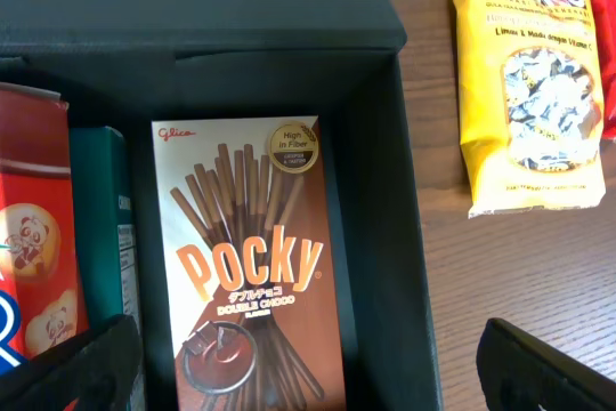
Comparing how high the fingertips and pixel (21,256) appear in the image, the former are lower.
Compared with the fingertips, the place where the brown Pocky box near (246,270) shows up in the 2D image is higher.
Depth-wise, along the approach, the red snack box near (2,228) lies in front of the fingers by 0.9 centimetres.
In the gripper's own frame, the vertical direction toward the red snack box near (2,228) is up.
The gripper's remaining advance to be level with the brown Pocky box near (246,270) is 6.6 centimetres.
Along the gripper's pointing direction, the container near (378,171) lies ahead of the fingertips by 7.2 centimetres.
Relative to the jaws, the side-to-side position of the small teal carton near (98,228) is 7.8 centimetres left.
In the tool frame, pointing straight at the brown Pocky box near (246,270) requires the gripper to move down.
